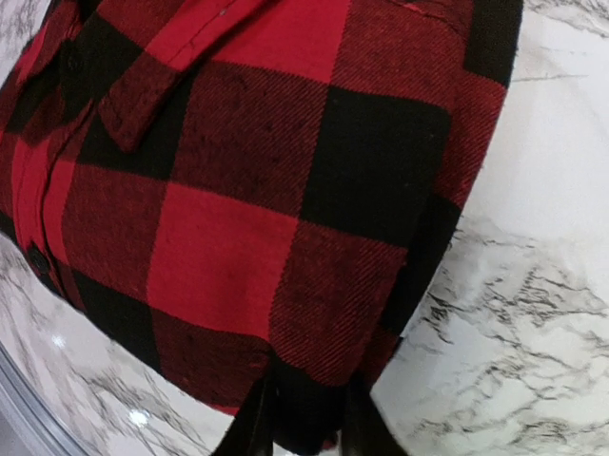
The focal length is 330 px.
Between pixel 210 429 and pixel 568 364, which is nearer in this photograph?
pixel 568 364

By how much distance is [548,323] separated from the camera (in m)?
0.086

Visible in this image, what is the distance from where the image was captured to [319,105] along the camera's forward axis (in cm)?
7.8

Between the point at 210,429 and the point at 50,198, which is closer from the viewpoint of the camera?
the point at 50,198

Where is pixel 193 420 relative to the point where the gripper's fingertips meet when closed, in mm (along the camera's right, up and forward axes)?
(-50, -40, 37)

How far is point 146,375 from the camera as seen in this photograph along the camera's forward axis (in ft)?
0.458

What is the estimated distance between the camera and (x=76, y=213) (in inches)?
3.44

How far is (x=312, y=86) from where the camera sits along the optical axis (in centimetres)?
7.9

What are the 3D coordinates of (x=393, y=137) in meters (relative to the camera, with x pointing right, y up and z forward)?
(0.023, 0.021, 0.075)

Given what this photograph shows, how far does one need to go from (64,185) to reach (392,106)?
0.103 m

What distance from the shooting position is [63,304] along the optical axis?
0.540 ft

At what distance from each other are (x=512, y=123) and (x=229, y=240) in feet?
0.323

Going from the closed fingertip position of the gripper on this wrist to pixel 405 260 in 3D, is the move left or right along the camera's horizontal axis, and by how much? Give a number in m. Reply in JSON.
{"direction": "right", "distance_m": 0.027}

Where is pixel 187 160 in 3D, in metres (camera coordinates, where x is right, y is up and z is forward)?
(-0.029, 0.017, 0.083)

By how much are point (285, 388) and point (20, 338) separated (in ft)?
0.842

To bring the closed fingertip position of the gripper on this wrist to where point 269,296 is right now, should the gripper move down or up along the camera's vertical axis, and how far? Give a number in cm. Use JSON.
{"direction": "up", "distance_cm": 3.4}

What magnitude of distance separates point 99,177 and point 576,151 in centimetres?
15.7

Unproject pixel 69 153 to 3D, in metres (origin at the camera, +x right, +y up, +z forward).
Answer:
(-0.076, 0.024, 0.090)

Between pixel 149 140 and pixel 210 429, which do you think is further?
pixel 210 429

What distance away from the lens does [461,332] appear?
0.316 feet

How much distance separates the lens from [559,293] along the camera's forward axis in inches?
3.33

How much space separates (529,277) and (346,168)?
73mm

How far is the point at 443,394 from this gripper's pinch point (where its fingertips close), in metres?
0.051

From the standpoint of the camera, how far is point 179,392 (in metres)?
0.133

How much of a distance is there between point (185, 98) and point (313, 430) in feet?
0.337
